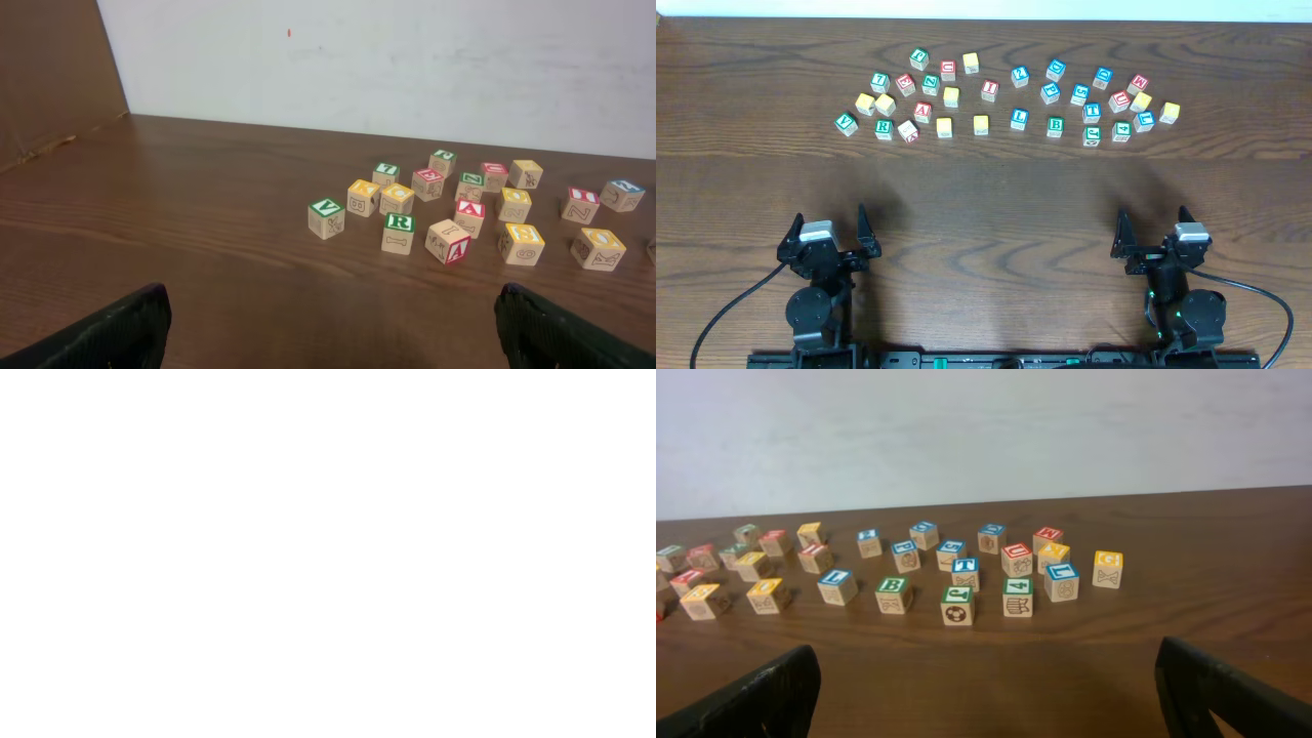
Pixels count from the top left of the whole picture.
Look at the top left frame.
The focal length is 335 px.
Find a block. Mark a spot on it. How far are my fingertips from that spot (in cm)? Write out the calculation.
Where the fingertips would meet: at (326, 302), depth ≈ 9.5 cm
Block: at (449, 241), depth ≈ 32.1 cm
Forward = object depth − fingertip depth = 32.1 − 9.5 = 22.6 cm
Right of the fingertips ≈ 11.6 cm
Down from the fingertips ≈ 2.1 cm
Distance = √(forward² + right² + down²) = √(22.6² + 11.6² + 2.1²) = 25.5 cm
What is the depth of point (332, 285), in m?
0.311
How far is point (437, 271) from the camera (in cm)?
32.8
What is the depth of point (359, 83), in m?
0.579
